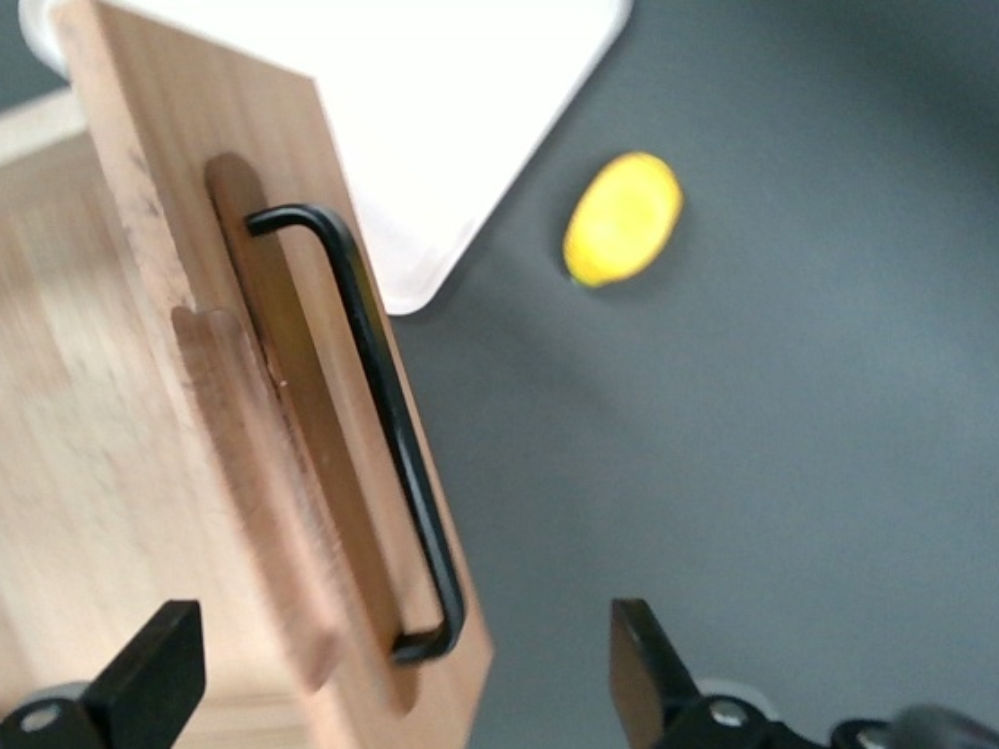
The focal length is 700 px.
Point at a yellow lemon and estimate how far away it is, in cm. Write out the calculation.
Pixel: (627, 211)
Opposite edges: (591, 285), (655, 157)
Apparent span = √((655 - 591)² + (285 - 157)²) = 143 px
True span ≈ 8.3 cm
Distance = focal length · true span / apparent span = 700 · 8.3 / 143 = 40.6 cm
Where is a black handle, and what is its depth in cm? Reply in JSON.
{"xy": [432, 643], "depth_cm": 24.7}
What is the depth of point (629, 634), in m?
0.121
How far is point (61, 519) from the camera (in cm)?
35.7
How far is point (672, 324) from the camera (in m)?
0.454
